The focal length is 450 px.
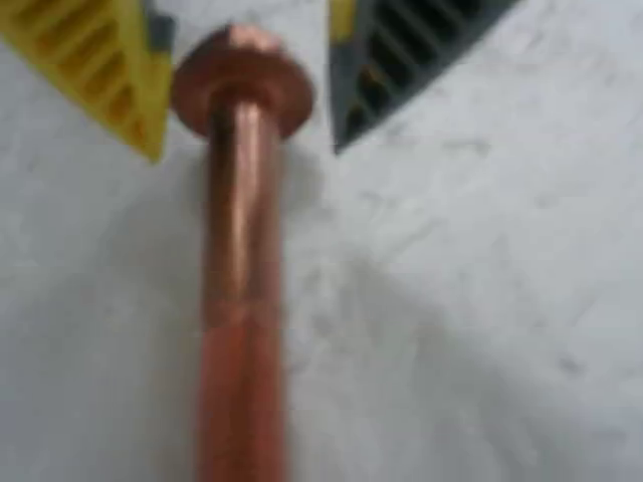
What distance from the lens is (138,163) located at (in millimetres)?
155

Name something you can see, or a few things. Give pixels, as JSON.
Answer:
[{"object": "copper bolt", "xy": [240, 301]}]

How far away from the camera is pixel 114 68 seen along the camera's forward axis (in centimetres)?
8.4
